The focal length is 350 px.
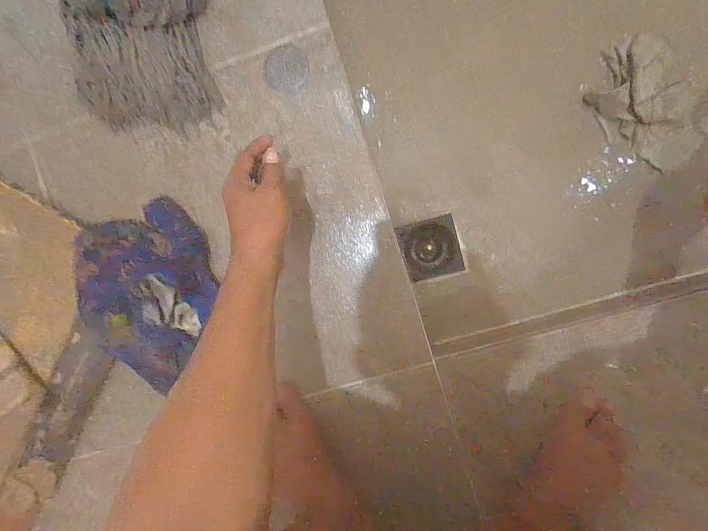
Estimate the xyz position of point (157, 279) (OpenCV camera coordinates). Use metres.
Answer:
(-0.274, 0.019, 0.493)

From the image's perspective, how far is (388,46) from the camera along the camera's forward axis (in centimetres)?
58.9

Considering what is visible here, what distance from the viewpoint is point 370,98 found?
0.593 metres

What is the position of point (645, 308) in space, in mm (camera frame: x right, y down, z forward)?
(392, 58, 475)

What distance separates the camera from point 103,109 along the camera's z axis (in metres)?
0.536

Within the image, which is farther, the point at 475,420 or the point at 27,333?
the point at 27,333

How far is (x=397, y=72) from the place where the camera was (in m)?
0.595

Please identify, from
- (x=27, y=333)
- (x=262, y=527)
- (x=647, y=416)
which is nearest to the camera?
(x=262, y=527)

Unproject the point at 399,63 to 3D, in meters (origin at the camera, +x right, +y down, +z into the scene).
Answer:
(0.076, -0.338, 0.593)

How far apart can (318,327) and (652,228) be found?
541 millimetres

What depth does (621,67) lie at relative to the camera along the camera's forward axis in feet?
1.724

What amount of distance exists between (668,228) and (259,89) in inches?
26.04

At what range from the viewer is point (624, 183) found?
1.807 feet

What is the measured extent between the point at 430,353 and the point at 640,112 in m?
0.471

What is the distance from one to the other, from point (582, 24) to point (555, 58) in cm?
5.9

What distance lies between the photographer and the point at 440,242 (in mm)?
595

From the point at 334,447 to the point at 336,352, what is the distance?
13.1 cm

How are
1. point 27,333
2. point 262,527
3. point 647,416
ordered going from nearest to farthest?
point 262,527, point 647,416, point 27,333

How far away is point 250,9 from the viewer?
515 millimetres

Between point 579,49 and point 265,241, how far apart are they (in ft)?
1.886

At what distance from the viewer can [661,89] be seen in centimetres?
50.1

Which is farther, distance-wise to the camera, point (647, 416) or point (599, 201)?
point (599, 201)

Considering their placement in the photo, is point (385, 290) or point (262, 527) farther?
point (385, 290)
